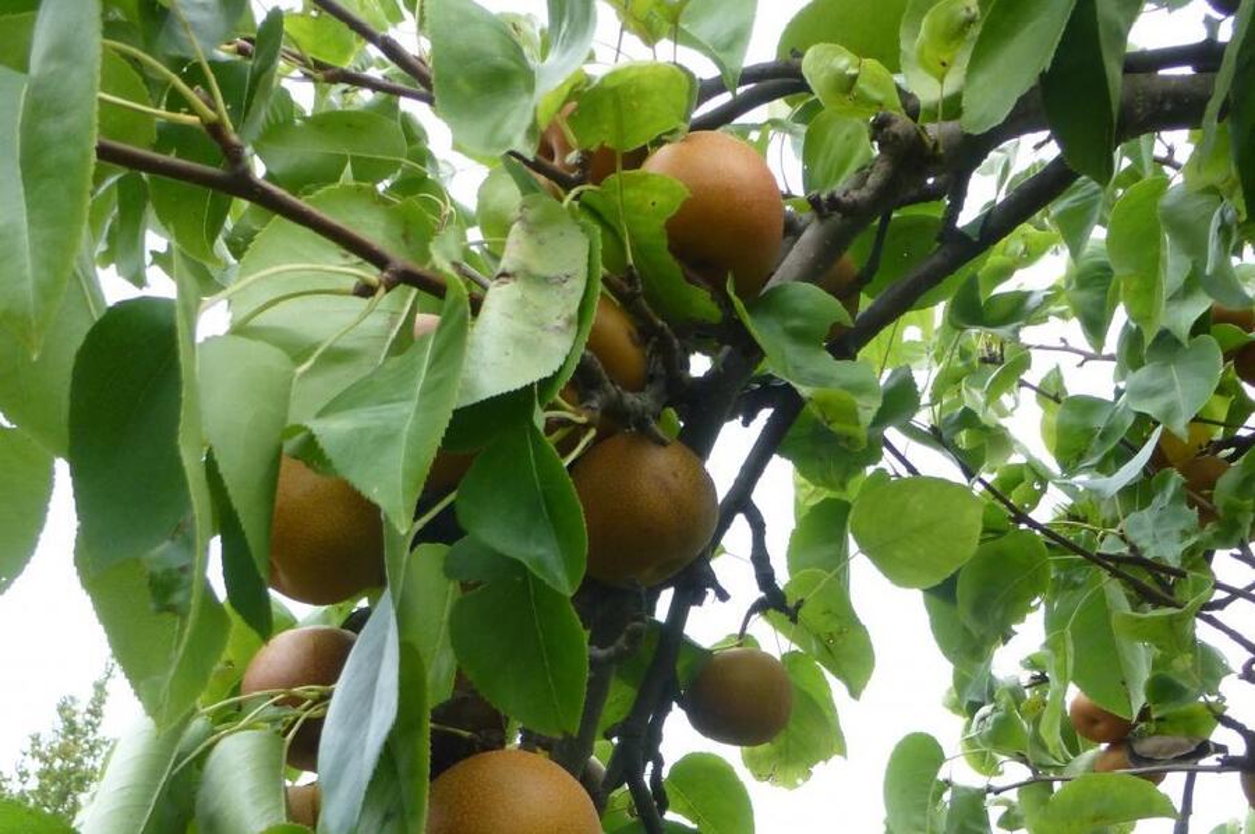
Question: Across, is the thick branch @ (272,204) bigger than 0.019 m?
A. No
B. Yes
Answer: A

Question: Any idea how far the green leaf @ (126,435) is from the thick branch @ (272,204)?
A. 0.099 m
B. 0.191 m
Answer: A

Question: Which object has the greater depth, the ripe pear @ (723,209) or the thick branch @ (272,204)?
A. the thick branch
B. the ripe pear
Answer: B

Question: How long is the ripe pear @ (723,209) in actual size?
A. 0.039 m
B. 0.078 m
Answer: B

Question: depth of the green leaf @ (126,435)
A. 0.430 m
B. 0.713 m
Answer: B

